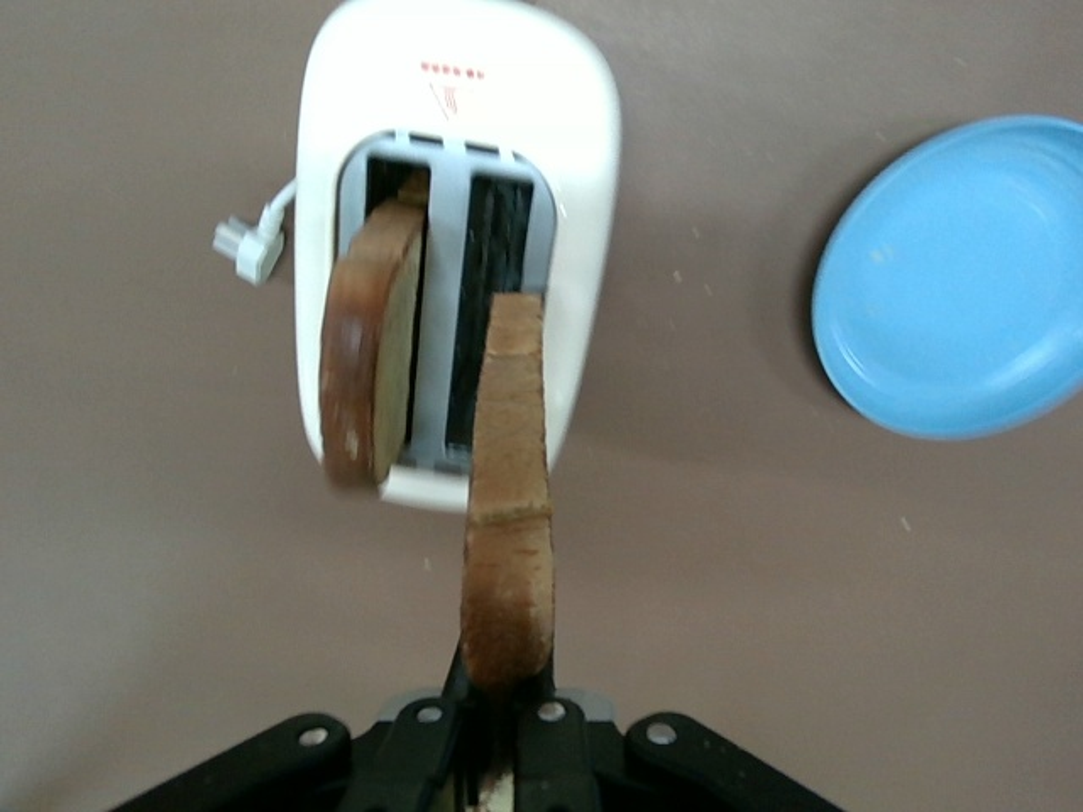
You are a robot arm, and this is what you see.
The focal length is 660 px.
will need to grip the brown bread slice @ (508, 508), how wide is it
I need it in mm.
16 mm.

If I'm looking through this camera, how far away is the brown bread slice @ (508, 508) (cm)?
12.8 cm.

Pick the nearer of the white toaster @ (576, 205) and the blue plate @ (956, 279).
The white toaster.

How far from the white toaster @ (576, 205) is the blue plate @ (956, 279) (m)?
0.291 m.

